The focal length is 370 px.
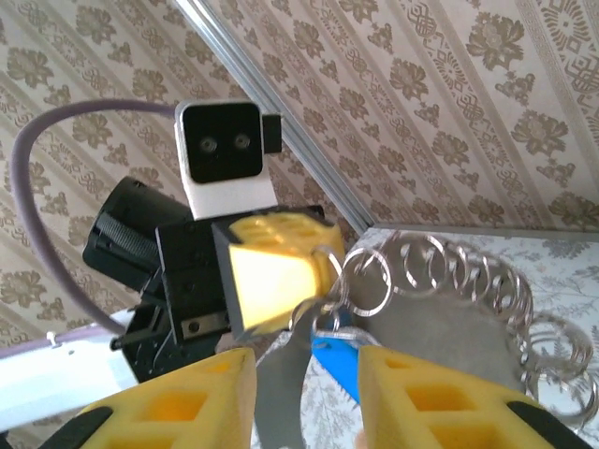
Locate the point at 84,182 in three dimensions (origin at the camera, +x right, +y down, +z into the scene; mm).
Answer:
(-411, -78, 685)

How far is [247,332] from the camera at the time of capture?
149 mm

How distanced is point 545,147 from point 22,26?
33.74 inches

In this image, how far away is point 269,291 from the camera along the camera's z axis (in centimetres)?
14.0

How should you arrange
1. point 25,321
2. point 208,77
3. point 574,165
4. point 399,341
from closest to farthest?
point 399,341, point 574,165, point 25,321, point 208,77

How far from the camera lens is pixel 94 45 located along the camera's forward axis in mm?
682

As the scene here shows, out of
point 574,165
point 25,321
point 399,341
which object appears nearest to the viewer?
point 399,341

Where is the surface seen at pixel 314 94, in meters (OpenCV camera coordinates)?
(0.024, -0.260, 0.735)

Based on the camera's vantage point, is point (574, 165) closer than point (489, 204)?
Yes

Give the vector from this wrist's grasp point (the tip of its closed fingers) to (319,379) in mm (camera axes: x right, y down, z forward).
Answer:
(29, 232, 534)

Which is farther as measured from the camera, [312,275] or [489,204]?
[489,204]

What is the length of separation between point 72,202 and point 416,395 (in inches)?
29.86

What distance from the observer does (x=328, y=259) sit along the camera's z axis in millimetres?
137

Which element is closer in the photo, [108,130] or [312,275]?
[312,275]

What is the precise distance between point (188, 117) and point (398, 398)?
163mm

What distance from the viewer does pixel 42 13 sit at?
0.643 meters

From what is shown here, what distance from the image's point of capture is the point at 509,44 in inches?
16.35

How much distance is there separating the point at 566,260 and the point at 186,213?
49.9 cm

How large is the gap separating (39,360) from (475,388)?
0.326m

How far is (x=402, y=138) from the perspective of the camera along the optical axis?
65.4cm

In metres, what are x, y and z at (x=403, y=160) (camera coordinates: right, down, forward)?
(0.194, -0.122, 0.696)

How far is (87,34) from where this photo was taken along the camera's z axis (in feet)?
2.218

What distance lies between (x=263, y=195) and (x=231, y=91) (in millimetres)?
665

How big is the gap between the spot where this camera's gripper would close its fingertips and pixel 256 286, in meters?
0.054

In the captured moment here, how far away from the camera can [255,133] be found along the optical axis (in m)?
0.201

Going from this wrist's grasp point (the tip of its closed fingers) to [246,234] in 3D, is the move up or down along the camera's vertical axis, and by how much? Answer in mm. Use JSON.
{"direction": "up", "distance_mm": 31}

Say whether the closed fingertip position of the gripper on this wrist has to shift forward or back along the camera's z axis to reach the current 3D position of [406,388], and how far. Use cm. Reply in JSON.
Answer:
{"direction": "back", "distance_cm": 2.4}
